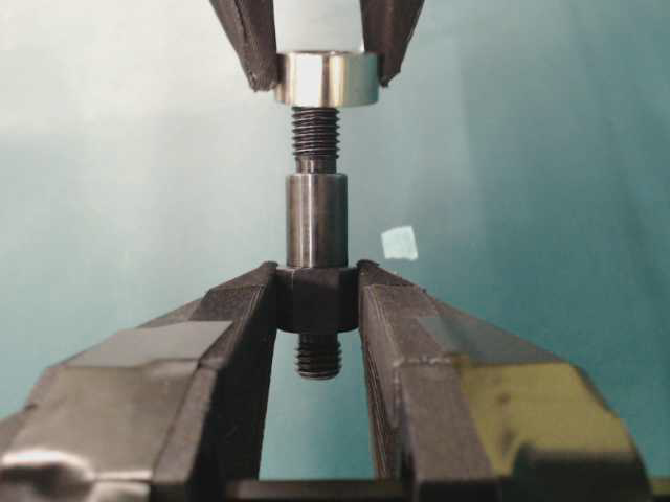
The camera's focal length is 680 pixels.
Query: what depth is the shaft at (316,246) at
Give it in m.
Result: 0.154 metres.
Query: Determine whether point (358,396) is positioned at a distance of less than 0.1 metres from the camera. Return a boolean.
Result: False
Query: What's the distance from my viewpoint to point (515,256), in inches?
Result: 9.4 inches.
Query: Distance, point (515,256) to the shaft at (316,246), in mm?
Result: 109 millimetres.
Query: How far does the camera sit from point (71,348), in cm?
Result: 24.6 centimetres.
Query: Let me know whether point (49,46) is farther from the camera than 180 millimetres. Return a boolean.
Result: True
